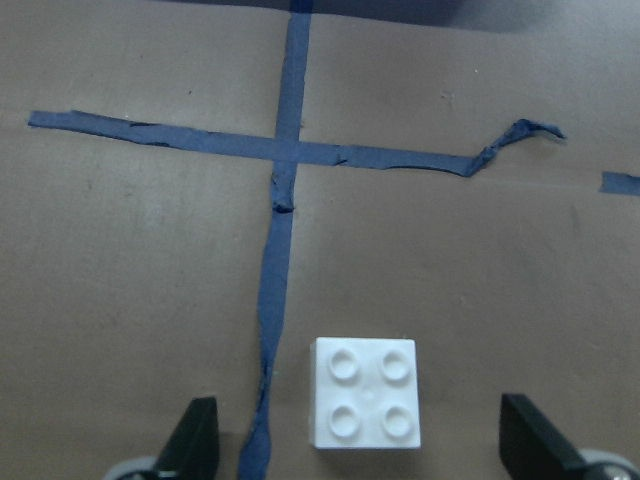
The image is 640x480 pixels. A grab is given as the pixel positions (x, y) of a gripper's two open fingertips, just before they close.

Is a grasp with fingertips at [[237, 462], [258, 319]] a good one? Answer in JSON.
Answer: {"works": false, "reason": "misses"}

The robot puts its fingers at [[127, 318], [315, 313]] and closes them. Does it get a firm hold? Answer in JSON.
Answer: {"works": false, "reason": "slips"}

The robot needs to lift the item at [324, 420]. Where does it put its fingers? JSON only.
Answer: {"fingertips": [[279, 391], [438, 393]]}

